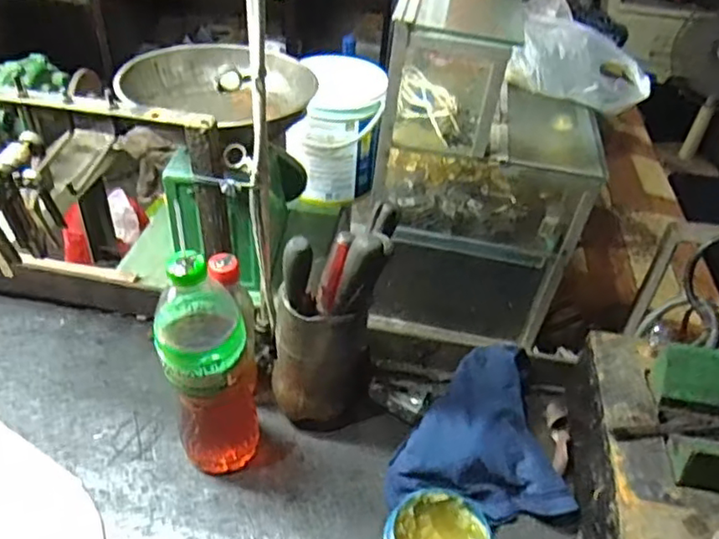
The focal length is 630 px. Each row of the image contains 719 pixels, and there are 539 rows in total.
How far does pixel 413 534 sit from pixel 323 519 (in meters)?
0.122

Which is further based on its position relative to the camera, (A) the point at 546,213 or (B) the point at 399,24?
(A) the point at 546,213

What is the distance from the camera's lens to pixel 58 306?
2.736 feet

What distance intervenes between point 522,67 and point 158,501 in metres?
0.633

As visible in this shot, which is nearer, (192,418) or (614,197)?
(192,418)

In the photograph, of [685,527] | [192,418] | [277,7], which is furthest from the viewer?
[277,7]

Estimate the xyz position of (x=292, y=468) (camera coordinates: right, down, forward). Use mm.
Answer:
(-72, 213, 669)

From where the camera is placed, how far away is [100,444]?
677 mm

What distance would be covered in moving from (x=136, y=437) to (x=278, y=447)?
157 millimetres

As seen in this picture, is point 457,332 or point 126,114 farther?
point 457,332

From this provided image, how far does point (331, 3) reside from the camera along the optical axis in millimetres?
2496

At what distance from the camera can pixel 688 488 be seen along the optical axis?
1.802ft

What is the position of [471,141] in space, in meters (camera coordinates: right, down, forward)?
(0.115, -0.131, 0.646)

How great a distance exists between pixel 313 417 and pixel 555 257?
1.058 feet

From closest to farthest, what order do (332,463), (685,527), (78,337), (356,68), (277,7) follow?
(685,527) → (332,463) → (78,337) → (356,68) → (277,7)

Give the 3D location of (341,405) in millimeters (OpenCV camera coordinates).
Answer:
(-20, 149, 689)

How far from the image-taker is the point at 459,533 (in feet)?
1.832

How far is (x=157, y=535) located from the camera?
0.603 meters

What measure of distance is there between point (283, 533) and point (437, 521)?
15.9cm

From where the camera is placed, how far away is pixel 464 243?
713 mm

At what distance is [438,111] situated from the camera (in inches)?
26.43

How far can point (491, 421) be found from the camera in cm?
65.2

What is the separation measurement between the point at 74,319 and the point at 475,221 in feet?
1.736
